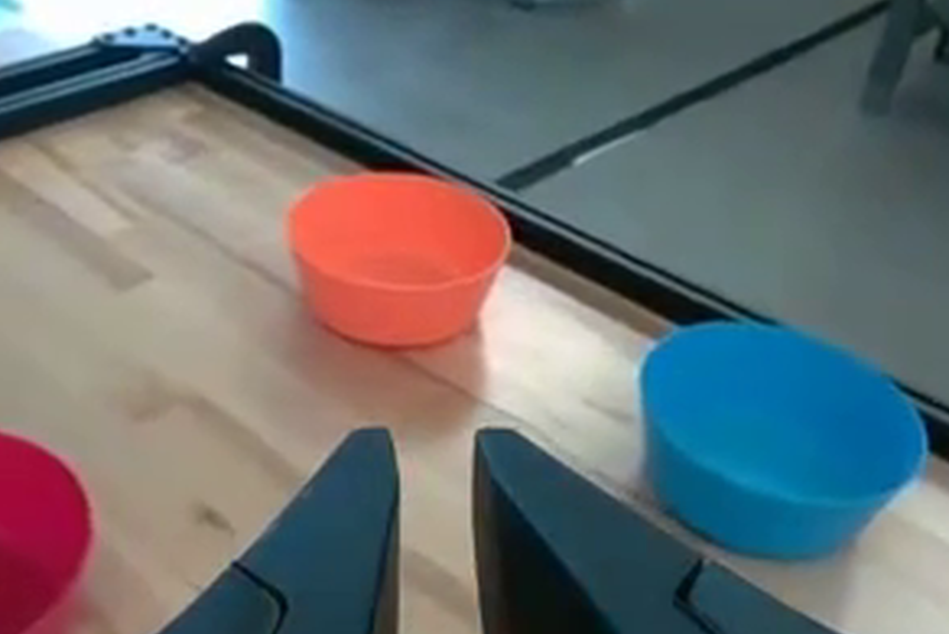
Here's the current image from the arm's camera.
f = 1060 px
Does the blue bowl near (784, 424) measure less than 60 mm from side to side? Write 1 for yes and 0 for no. -> 0
Depth-wise, which is further back, the blue bowl near (784, 424) or the orange mini bowl near (401, 242)? -> The orange mini bowl
